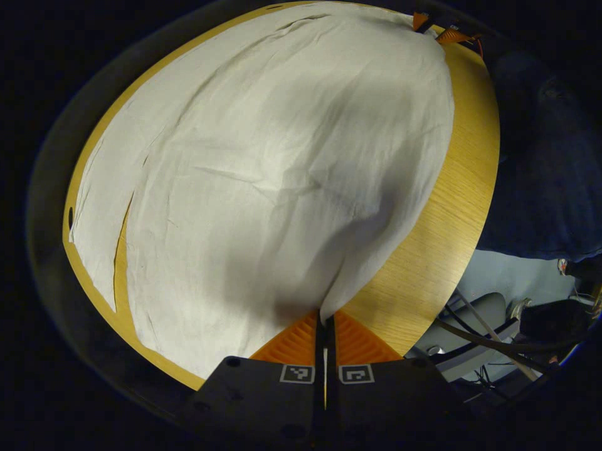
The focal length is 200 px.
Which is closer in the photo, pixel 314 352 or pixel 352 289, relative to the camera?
pixel 314 352

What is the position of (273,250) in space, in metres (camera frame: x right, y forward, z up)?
(-0.020, 0.138, -0.019)

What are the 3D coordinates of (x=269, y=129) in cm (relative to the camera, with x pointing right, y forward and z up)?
(-2.5, 13.5, 8.1)

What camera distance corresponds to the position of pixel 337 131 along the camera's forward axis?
0.426ft

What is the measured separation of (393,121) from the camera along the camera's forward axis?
0.405 feet

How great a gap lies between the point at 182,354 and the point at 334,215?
253mm

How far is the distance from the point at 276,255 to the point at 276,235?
0.016m

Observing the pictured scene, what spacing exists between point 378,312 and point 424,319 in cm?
4.7

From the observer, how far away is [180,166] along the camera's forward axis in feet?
0.474

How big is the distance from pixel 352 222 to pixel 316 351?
0.094 meters

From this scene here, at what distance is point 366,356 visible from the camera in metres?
0.072

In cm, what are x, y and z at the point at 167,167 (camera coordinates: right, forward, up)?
(-12.2, 14.5, 5.9)

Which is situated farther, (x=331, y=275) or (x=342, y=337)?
(x=331, y=275)

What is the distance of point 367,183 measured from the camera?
129 mm

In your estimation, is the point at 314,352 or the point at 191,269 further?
the point at 191,269

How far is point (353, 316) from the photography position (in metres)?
0.138

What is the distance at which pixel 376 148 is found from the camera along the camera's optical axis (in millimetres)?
127

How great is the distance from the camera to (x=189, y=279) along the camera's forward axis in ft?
0.484

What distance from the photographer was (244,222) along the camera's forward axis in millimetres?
139

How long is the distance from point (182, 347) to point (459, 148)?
1.188 ft

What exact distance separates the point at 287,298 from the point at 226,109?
18.2 centimetres
